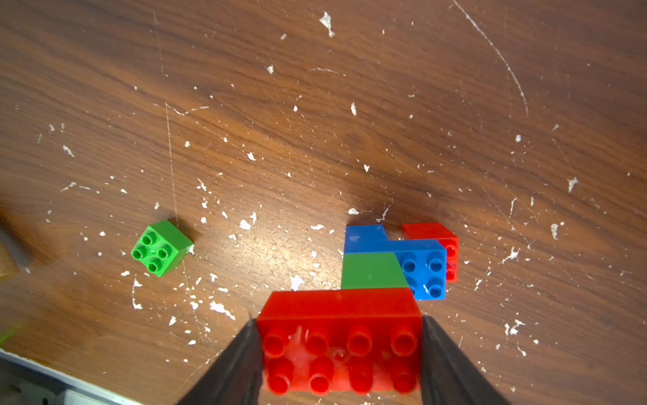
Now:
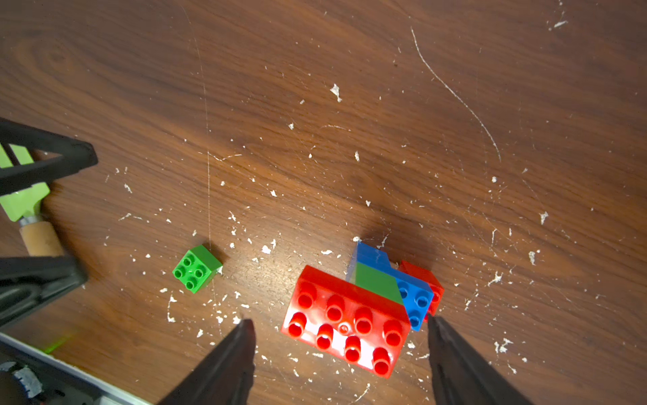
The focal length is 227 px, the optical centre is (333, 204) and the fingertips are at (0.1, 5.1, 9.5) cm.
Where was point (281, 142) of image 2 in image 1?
[258, 90]
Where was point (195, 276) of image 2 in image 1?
[159, 256]
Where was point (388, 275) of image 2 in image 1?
[389, 253]
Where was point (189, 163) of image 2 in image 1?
[143, 119]
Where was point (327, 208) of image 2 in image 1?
[317, 174]
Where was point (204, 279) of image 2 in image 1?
[170, 260]
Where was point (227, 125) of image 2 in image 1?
[188, 67]
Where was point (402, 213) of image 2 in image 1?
[407, 179]
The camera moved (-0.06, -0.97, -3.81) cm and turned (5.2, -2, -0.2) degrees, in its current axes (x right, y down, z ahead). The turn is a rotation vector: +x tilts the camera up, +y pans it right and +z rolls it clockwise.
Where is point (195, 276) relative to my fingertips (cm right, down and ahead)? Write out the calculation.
In image 1: (159, 256)
Lens distortion: small
Without the rotation = (159, 256) rotated by (-5.2, 2, 0.2) degrees = (167, 276)
Shift in x = 167 − 195 = -28 px
Pixels from centre = 167 − 333 = -166 px
Depth = (focal length × move right − pixels from centre × move ahead) / shift = (227 × (-0.06) − (-166) × (-3.81)) / (-28) = (-13.62 − 632.46) / (-28) = -646.08 / (-28) = 23.1 cm
Right of the camera ≈ -14.1 cm
Down from the camera ≈ 6.8 cm
From the fingertips = (right, down, depth) − fingertips = (-14.1, 6.8, 23.1) − (0.1, 5.1, 9.5) = (-14.2, 1.7, 13.6) cm
If I closed now, would that point be between the fingertips? no
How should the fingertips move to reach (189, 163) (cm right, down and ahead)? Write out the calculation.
In image 1: (143, 119)
Lens distortion: small
Without the rotation = (143, 119) rotated by (-5.2, 2, 0.2) degrees = (161, 143)
Shift in x = 161 − 189 = -28 px
Pixels from centre = 161 − 333 = -172 px
Depth = (focal length × move right − pixels from centre × move ahead) / shift = (227 × (-0.06) − (-172) × (-3.81)) / (-28) = (-13.62 − 655.32) / (-28) = -668.94 / (-28) = 23.9 cm
Right of the camera ≈ -15.3 cm
Down from the camera ≈ -4.0 cm
From the fingertips = (right, down, depth) − fingertips = (-15.3, -4.0, 23.9) − (0.1, 5.1, 9.5) = (-15.4, -9.1, 14.4) cm
If I closed now, would that point be between the fingertips? no
